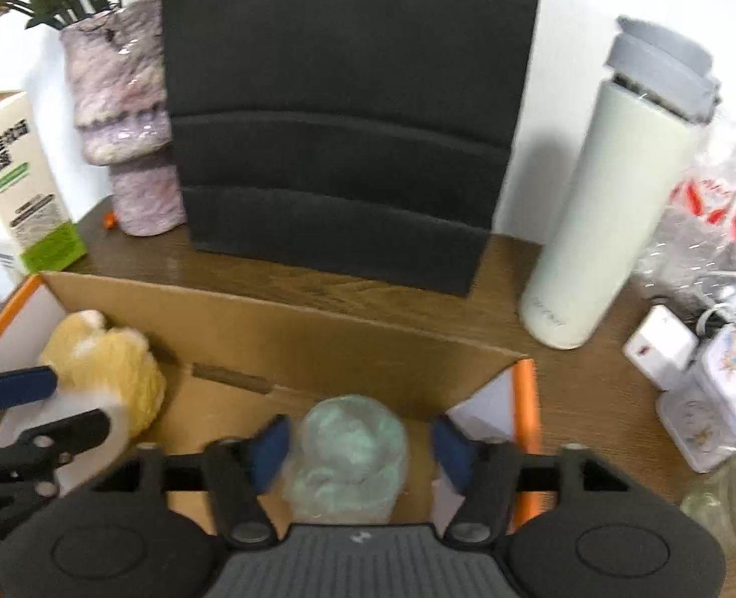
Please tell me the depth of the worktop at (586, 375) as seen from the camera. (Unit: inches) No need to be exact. 9 inches
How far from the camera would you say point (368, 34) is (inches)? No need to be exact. 7 inches
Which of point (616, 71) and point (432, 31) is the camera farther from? Point (432, 31)
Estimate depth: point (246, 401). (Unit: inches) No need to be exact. 8 inches
